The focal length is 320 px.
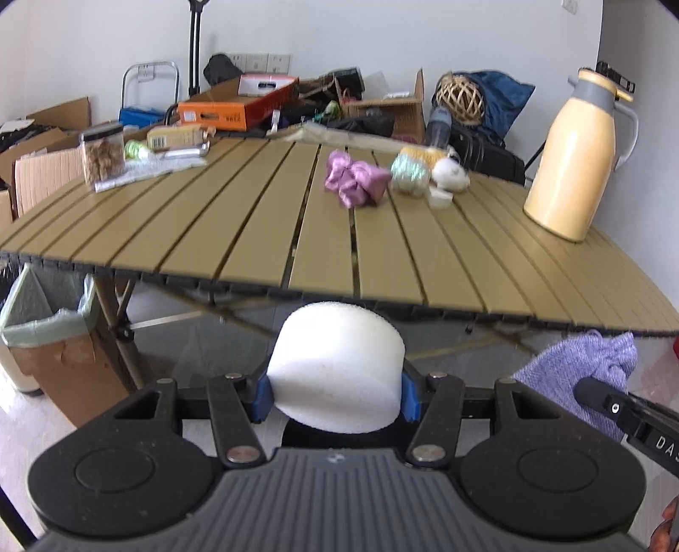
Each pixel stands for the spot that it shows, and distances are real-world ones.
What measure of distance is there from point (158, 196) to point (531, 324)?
19.07 inches

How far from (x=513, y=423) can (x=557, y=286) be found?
34.7 centimetres

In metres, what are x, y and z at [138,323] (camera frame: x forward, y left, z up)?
(0.420, 0.310, -0.061)

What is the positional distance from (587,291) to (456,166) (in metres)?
0.312

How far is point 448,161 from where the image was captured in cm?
52.3

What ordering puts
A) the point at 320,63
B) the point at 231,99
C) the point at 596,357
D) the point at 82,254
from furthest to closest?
the point at 320,63
the point at 231,99
the point at 82,254
the point at 596,357

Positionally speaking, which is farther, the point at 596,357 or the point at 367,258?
the point at 367,258

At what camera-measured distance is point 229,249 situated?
297 millimetres

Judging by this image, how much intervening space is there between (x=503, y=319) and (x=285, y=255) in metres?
0.215

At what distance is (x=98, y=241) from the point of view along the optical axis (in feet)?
0.915

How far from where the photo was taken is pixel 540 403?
7.4 centimetres

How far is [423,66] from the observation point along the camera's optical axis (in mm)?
1015

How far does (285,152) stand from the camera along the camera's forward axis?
23.82 inches

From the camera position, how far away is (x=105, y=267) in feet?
0.818

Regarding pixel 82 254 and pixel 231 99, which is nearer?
pixel 82 254

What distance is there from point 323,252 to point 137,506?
28.3 centimetres

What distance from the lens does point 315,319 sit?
4.79 inches

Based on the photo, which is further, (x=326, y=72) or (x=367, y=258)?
(x=326, y=72)

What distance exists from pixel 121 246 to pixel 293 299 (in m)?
0.201

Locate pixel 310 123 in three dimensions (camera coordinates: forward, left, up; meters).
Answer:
(0.742, 0.069, 0.414)

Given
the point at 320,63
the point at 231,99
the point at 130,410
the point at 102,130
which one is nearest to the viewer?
the point at 130,410

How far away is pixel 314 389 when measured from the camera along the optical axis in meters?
0.113

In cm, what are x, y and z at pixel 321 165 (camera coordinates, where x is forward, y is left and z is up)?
(54.7, 3.0, 21.4)
